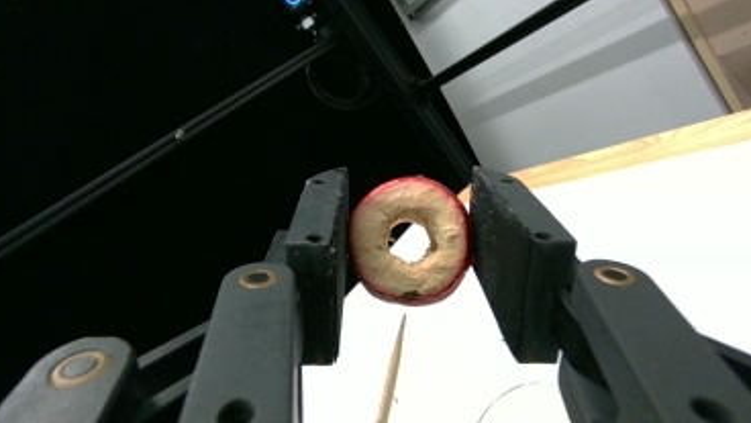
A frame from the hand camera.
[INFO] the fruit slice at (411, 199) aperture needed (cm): 2
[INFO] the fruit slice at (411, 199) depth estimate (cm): 9
